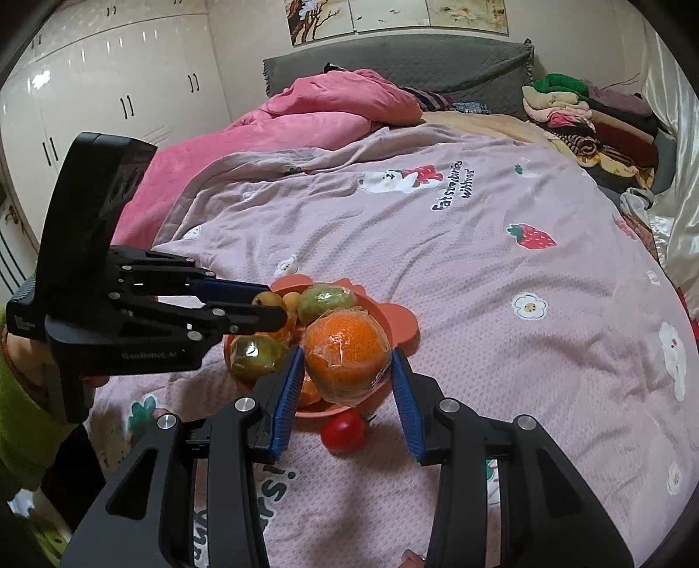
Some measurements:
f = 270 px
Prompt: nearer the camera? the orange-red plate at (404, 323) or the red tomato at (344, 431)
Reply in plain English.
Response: The red tomato is in front.

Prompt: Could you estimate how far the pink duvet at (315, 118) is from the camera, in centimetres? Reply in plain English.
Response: About 63.5cm from the camera.

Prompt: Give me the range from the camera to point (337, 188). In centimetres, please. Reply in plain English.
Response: Maybe 44.5cm.

